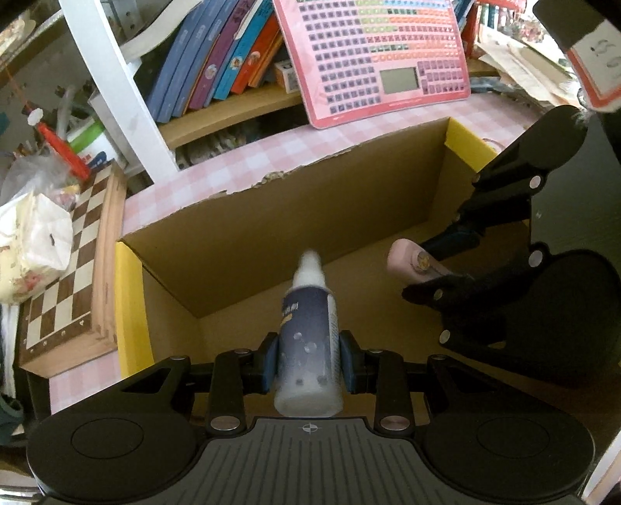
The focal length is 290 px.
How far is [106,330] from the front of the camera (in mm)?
215

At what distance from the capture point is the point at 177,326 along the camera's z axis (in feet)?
0.595

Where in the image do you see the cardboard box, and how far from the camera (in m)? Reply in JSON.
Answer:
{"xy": [271, 218], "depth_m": 0.181}

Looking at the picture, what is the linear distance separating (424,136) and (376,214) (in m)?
0.073

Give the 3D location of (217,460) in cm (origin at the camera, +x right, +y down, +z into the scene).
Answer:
(-1.9, 3.9, 4.7)

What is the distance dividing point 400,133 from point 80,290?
303mm

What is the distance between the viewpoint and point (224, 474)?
0.044 metres

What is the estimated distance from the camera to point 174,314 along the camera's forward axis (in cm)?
18.3

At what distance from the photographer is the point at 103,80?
0.698 feet

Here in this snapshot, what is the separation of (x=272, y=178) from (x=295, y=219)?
3.9 centimetres

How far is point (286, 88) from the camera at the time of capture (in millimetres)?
356

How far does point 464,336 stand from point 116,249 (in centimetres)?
18.4

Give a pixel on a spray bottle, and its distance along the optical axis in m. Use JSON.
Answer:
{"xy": [308, 329], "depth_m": 0.135}

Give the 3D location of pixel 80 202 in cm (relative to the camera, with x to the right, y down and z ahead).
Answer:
(-31.3, -9.0, 29.3)

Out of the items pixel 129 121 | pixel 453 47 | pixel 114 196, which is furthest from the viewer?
pixel 453 47

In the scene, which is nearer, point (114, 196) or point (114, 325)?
point (114, 325)

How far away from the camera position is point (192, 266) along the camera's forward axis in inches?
7.24

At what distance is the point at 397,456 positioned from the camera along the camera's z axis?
49mm

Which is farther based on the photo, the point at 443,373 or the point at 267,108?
the point at 267,108
